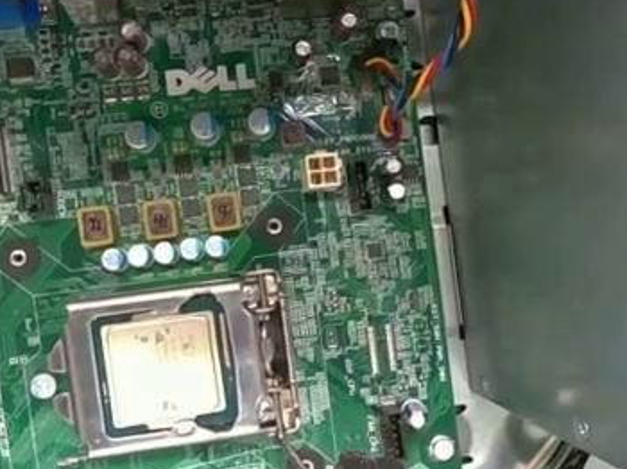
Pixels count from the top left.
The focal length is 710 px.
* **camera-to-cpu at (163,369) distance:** 20.7 centimeters
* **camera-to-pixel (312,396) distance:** 21.9 centimeters
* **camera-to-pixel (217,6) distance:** 22.0 centimeters
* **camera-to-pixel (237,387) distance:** 21.2 centimeters
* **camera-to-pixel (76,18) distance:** 21.2 centimeters
